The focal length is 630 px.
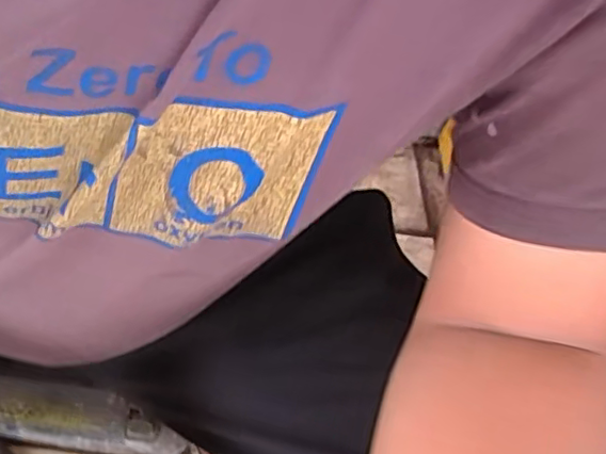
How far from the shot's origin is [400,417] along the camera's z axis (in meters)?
0.322

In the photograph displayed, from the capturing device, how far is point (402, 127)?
0.260m

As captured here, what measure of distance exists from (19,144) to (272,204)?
4.51 inches

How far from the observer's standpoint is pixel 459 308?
334 mm

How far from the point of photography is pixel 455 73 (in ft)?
0.784

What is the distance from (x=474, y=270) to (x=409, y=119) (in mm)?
106

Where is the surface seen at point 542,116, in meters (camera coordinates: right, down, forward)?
(0.086, -0.042, 0.260)

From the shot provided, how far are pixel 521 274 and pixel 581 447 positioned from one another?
0.075m

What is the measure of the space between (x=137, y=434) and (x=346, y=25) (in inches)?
22.79

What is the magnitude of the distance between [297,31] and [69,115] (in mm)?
94

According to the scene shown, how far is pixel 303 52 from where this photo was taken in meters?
0.225

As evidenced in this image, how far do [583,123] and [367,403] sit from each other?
195mm

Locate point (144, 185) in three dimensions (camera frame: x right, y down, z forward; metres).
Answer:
(-0.072, -0.018, 0.273)

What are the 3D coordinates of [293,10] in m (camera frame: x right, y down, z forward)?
(-0.005, -0.073, 0.213)

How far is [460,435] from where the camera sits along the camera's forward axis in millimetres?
294

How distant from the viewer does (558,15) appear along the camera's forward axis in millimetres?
223

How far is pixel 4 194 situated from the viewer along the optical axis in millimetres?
266

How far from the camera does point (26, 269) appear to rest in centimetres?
31.6
